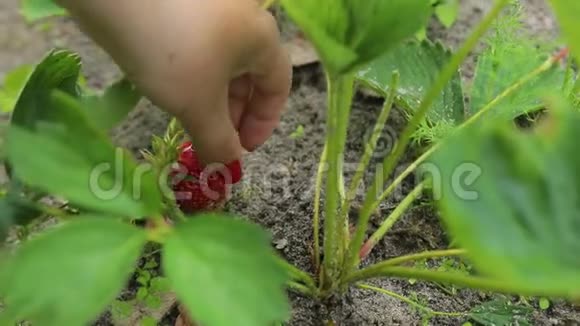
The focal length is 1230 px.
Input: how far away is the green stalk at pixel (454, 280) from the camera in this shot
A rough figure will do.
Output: I'd say 42 cm.
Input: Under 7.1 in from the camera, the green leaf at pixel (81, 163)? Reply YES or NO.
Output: NO
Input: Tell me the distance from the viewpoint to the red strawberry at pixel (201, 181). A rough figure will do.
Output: Estimated at 53 cm.
